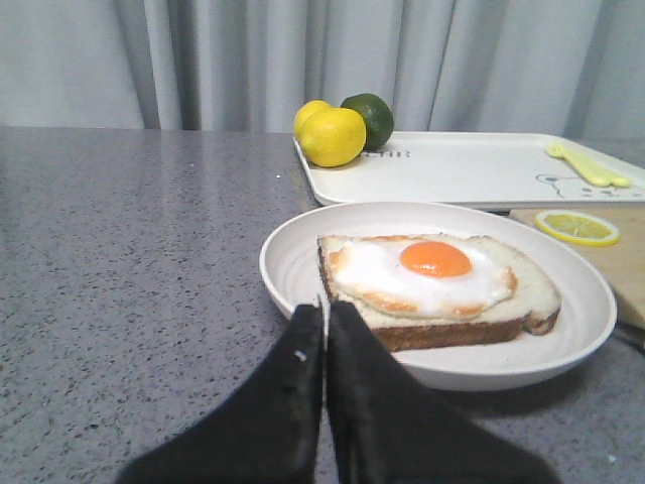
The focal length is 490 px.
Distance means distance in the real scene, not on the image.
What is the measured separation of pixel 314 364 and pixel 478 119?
77.4 centimetres

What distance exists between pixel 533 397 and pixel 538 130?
64.6 cm

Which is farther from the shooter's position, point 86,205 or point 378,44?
point 378,44

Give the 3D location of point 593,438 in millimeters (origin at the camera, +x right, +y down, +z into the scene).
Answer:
(113, 92, 209)

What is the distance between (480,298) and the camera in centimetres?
26.5

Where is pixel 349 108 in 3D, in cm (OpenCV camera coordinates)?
(3.2, -13.5, 59.8)

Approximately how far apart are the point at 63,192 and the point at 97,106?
0.254 metres

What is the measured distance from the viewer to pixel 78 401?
0.697 feet

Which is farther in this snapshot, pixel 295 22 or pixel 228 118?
pixel 228 118

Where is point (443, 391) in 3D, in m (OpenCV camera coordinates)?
(0.056, 0.080, 0.230)

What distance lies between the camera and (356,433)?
70mm

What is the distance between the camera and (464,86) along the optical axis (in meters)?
0.737

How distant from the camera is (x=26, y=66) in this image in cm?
63.0

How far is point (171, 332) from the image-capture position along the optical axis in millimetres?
259

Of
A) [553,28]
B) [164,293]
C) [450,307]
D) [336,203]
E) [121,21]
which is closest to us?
[450,307]

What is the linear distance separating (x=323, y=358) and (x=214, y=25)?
0.633 meters

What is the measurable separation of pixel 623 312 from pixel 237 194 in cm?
31.7

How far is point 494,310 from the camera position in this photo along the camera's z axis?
0.263 m

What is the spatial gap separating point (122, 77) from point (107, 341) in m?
0.494

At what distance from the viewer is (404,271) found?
28.1 centimetres

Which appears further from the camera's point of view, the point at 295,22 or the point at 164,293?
the point at 295,22

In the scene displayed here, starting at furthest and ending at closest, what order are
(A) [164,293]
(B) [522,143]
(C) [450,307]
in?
1. (B) [522,143]
2. (A) [164,293]
3. (C) [450,307]

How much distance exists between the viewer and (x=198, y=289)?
30.0cm
